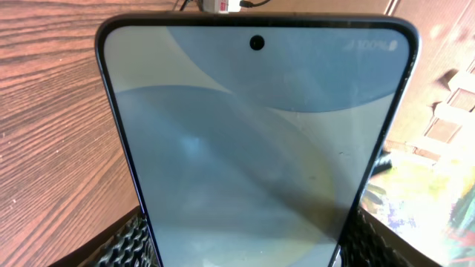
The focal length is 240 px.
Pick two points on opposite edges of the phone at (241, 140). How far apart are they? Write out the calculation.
True span ≈ 7.5 cm
Edge pixels: (121, 140), (383, 140)
Span in the image = 383 − 121 = 262 px
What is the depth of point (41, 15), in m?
0.153
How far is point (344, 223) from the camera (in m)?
0.089
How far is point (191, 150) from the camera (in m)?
0.070
